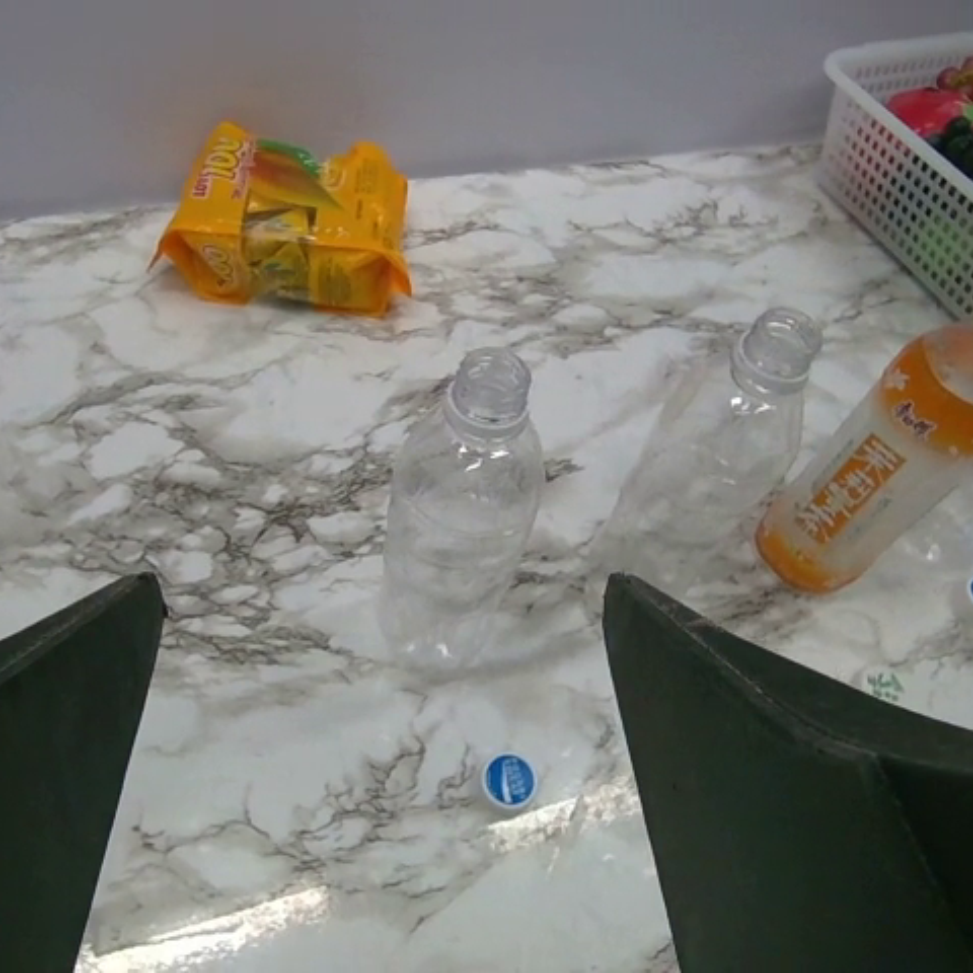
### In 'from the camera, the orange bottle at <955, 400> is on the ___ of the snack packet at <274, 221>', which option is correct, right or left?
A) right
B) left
A

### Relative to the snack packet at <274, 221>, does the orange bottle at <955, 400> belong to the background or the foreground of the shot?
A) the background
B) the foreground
B

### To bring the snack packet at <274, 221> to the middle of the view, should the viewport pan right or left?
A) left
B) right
A

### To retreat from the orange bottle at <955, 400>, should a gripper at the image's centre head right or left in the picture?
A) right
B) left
B

